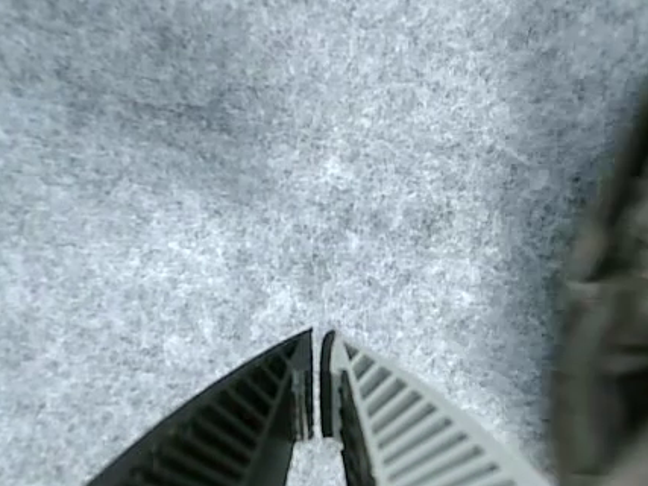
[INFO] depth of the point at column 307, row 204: 15.3 cm
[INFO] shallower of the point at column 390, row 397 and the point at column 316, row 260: The point at column 390, row 397
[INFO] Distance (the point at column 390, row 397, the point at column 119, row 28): 9.6 cm
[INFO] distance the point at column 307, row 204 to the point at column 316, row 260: 1.3 cm
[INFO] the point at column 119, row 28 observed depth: 14.6 cm
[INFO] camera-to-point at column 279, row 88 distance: 14.8 cm
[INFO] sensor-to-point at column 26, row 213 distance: 15.5 cm
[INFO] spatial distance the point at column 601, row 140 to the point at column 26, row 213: 12.7 cm
